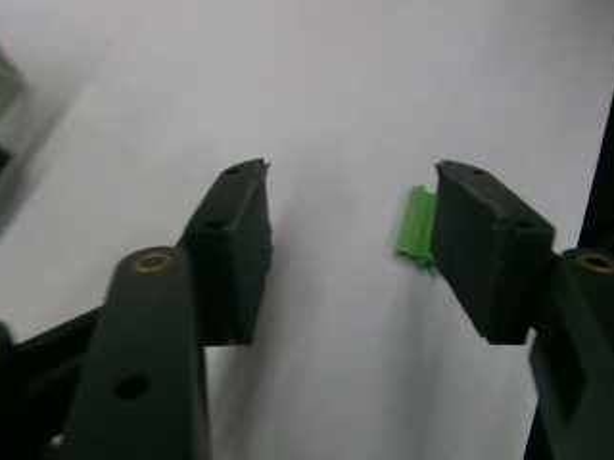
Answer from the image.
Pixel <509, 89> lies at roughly seventeen centimetres from the camera.
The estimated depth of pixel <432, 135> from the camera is sixteen centimetres.
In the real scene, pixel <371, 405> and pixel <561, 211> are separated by ten centimetres, point to point.
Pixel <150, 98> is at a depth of fourteen centimetres.
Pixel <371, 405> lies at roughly thirteen centimetres from the camera.
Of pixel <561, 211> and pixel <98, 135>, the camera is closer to pixel <98, 135>.
